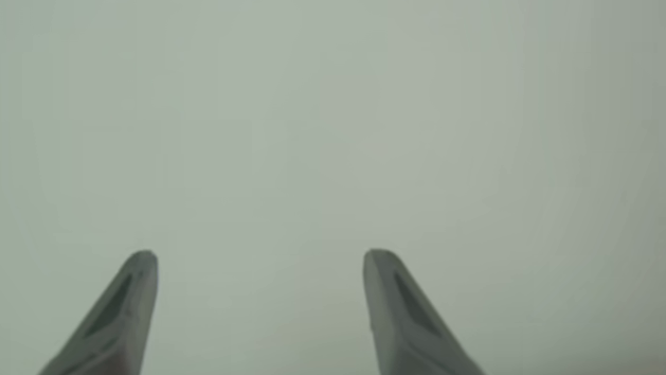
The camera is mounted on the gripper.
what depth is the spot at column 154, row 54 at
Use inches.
The depth of the spot at column 154, row 54 is 20.1 in.

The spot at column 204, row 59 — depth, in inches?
Seen from the camera, the spot at column 204, row 59 lies at a depth of 20.6 in.

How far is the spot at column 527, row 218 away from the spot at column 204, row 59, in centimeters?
Measured in 3D, the distance from the spot at column 527, row 218 to the spot at column 204, row 59 is 42.1 cm.

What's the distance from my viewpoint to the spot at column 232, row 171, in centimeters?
Seen from the camera, the spot at column 232, row 171 lies at a depth of 54.6 cm.

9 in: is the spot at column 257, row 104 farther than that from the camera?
Yes.

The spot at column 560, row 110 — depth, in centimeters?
Along the camera's viewing axis, the spot at column 560, row 110 is 65.0 cm out.

